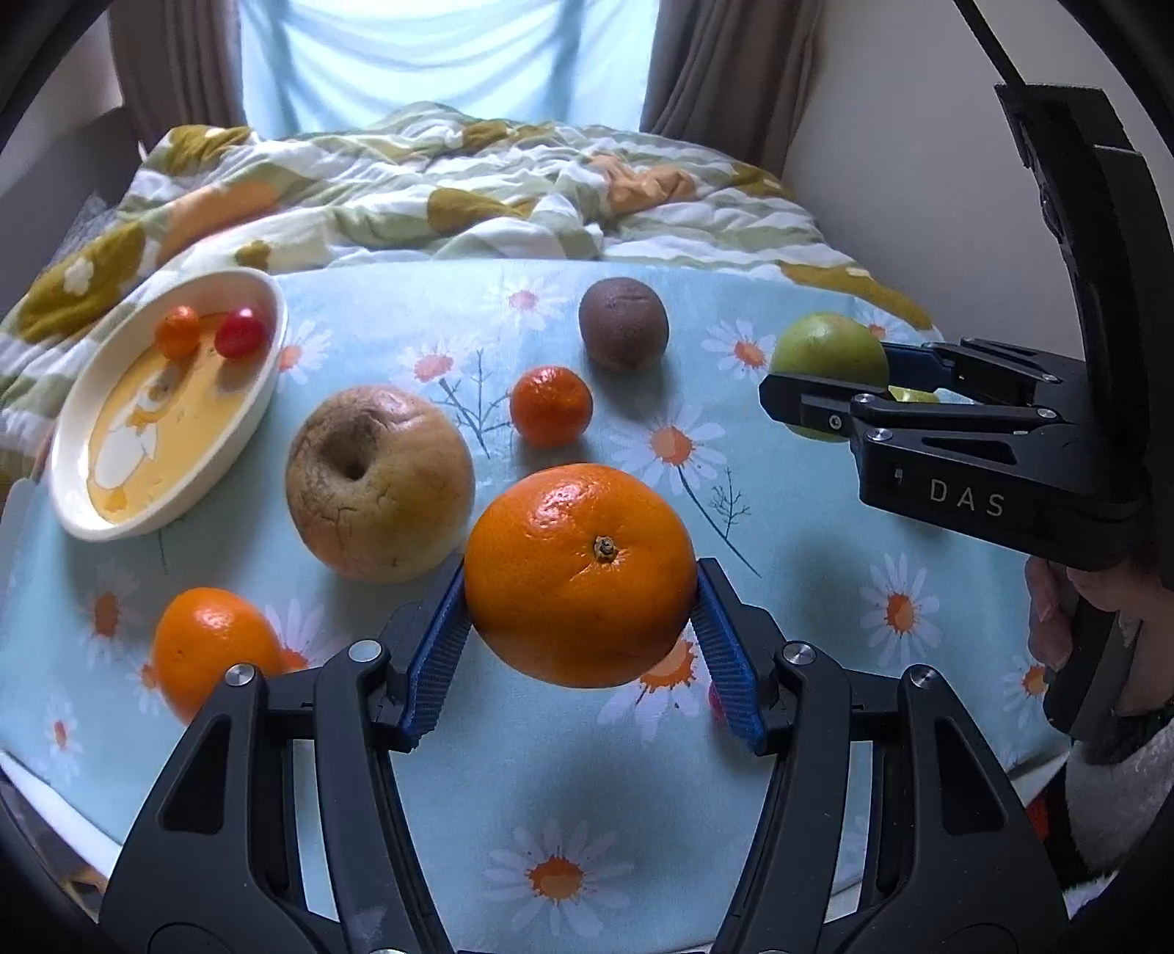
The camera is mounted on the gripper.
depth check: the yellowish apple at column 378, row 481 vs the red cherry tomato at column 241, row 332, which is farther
The red cherry tomato
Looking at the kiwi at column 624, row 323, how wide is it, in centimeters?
5 centimeters
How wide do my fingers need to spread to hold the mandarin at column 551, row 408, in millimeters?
37 millimeters
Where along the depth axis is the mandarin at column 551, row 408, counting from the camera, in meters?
0.19 meters
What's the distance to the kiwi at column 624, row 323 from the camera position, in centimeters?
23 centimeters
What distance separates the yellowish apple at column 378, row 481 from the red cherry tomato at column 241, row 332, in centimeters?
17 centimeters
